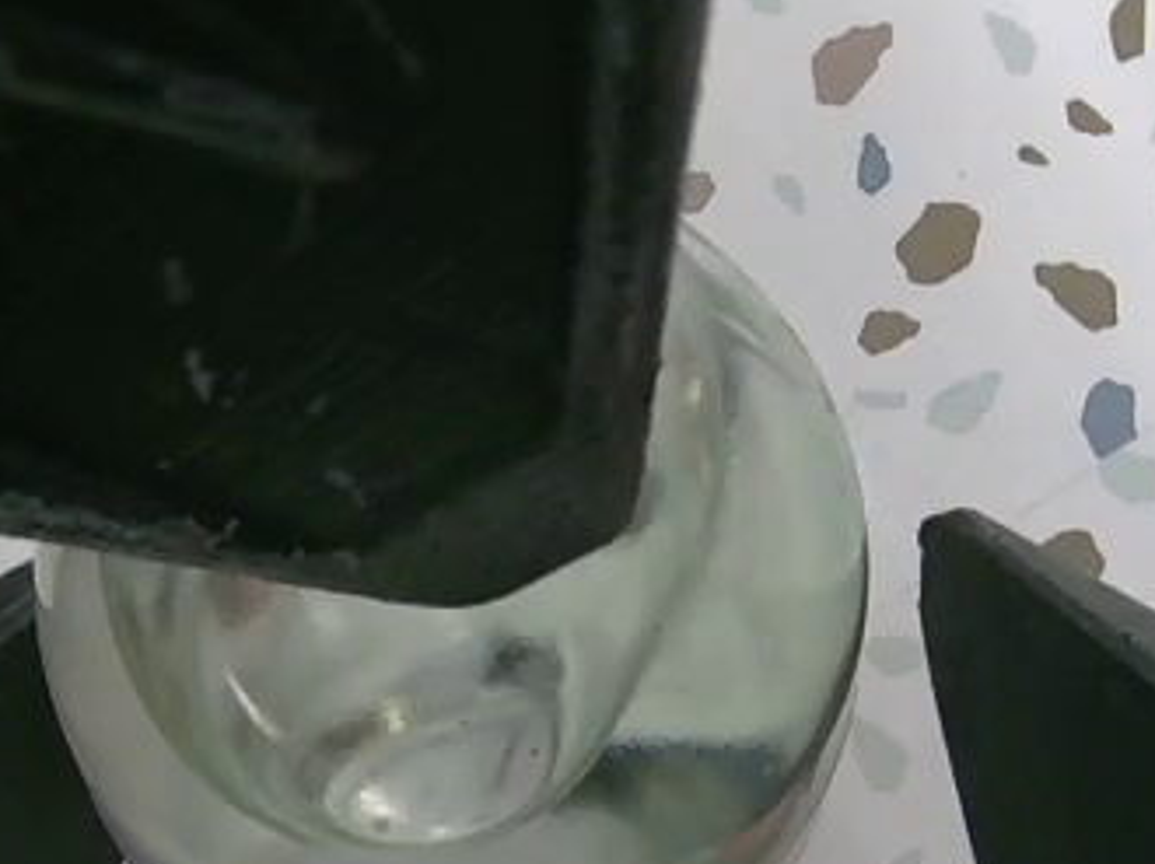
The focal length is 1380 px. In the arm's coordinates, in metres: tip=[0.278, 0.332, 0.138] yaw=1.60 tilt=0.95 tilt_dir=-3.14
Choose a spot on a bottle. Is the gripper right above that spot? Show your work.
Bottle: pixel (484, 844)
Where the gripper would land: (543, 543)
Error right in the image ≈ -0.005 m
Error up in the image ≈ -0.016 m
Image right, in the arm's axes = (cos(yaw), sin(yaw)) = (cos(1.60), sin(1.60)) = (-0.029, 1.000)
Image up, in the arm's axes = (-sin(yaw), cos(yaw)) = (-1.000, -0.029)
Move = error right × image right + error up × image up = -0.005 × (-0.029, 1.000) + (-0.016) × (-1.000, -0.029) = (0.016, -0.005) m
New position = tip + move = (0.278, 0.332) + (0.016, -0.005) = (0.294, 0.327) m
Distance to move = √(0.016² + (-0.005)²) = 0.017 m
Lined up (within 0.02 m)? 0.017 < 0.02, so yes
